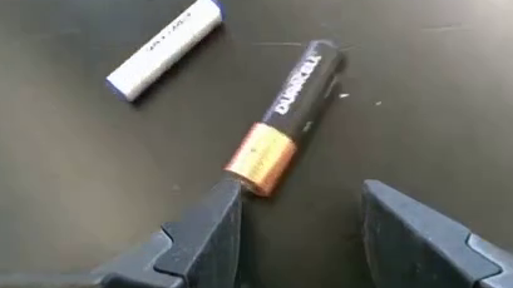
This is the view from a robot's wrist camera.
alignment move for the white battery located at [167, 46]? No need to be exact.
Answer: 0.04 meters left and 0.04 meters up, roughly.
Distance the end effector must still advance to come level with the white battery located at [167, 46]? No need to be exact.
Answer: 0.03 meters ahead.
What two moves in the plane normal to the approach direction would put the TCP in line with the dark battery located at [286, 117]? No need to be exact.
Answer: Go 0.00 meters left and 0.02 meters up.
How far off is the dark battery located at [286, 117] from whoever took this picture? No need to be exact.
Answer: Depth: 0.12 meters.
